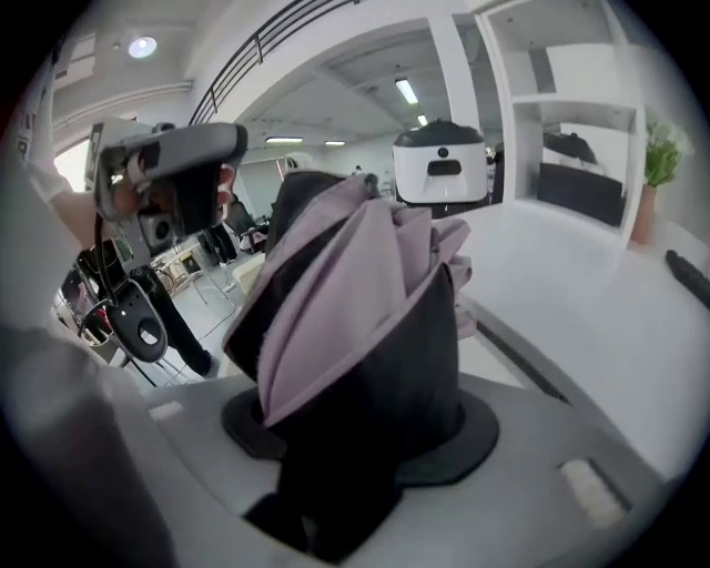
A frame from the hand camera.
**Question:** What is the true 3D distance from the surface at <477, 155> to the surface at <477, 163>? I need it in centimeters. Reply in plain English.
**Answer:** The distance from the surface at <477, 155> to the surface at <477, 163> is 4.0 centimeters.

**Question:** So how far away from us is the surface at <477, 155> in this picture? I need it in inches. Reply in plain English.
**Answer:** The surface at <477, 155> is at a depth of 24.0 inches.

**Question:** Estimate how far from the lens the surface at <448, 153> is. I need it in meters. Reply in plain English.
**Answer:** The z-distance from the camera to the surface at <448, 153> is 0.644 meters.

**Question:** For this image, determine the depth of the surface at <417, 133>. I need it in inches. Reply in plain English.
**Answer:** The range from the camera to the surface at <417, 133> is 26.2 inches.

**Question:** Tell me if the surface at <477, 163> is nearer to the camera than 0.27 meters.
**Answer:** no

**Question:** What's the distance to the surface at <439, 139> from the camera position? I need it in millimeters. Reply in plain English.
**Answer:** In this image, the depth of the surface at <439, 139> is roughly 625 millimeters.

